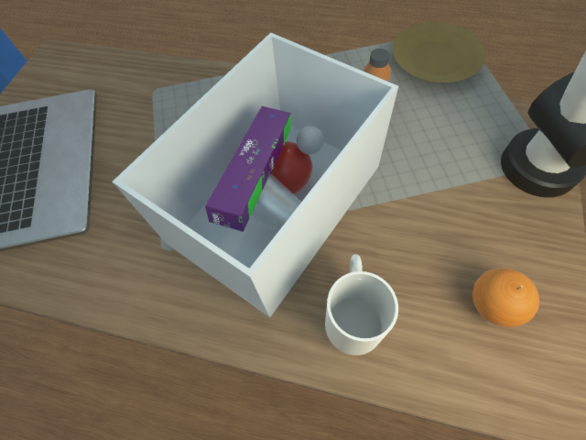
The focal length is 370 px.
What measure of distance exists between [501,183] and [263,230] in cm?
38.2

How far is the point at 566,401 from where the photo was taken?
0.440 m

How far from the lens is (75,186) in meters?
0.612

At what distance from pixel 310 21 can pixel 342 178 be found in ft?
6.878

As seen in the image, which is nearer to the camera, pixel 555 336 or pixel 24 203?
pixel 555 336

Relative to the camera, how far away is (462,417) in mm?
439

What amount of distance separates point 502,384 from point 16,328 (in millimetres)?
1683

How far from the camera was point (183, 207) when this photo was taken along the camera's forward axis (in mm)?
548

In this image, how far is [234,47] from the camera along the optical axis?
2.149 m

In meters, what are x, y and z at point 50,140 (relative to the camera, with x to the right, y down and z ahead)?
(-0.434, -0.142, 0.662)

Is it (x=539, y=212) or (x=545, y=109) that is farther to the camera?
(x=539, y=212)

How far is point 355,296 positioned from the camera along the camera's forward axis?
500 mm

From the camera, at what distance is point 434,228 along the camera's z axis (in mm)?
554

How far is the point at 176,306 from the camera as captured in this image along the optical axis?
521mm

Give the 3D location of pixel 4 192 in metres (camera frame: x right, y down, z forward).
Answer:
(-0.480, -0.046, 0.614)

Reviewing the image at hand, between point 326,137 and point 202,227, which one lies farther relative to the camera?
point 326,137

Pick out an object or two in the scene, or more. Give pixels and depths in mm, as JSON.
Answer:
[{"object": "box", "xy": [249, 170], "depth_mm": 450}, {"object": "ball", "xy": [309, 140], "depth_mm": 512}, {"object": "mug", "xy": [360, 311], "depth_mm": 500}, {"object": "plate", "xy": [439, 51], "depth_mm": 724}]

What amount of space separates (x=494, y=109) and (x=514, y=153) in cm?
12.9
